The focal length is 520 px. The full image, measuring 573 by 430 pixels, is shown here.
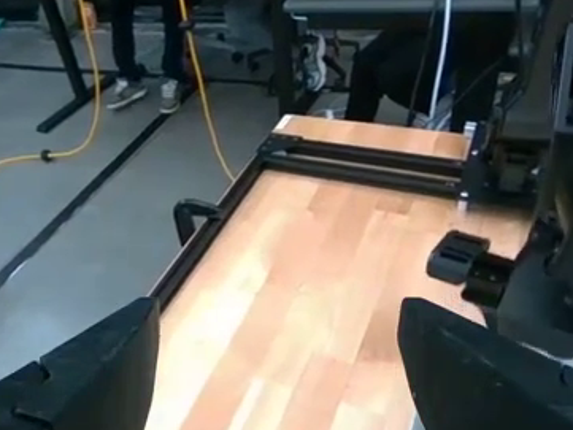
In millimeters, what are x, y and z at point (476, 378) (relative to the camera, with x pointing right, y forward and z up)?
(27, 78, -24)

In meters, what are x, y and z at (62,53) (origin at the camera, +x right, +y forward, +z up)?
(-1.420, 3.128, 1.029)

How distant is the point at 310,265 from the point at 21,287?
66.03 inches

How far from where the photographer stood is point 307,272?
26.98 inches

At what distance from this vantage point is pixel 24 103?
128.85 inches

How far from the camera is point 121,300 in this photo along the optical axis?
1866 millimetres

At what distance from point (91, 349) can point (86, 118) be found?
3.26m

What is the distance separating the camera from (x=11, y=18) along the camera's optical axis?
4638mm

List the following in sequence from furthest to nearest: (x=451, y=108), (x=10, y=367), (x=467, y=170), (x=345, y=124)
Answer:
(x=10, y=367), (x=451, y=108), (x=345, y=124), (x=467, y=170)

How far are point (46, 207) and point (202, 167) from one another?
78.1 centimetres

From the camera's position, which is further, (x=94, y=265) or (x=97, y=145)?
(x=97, y=145)

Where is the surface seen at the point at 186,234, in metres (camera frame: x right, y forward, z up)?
(-0.155, 0.778, -0.029)

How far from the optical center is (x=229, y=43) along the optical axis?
11.005 ft

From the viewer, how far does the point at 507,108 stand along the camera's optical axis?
666 millimetres

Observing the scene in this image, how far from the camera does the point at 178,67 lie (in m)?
3.08

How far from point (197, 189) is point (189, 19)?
0.75 meters

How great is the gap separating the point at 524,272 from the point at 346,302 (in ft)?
1.00

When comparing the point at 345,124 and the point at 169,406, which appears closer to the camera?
the point at 169,406

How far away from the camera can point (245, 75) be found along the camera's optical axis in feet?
10.70

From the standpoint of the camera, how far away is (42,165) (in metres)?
2.65

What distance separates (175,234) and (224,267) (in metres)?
1.50

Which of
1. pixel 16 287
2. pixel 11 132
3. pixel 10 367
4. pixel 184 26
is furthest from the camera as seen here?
pixel 11 132

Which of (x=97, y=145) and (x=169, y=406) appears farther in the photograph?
(x=97, y=145)
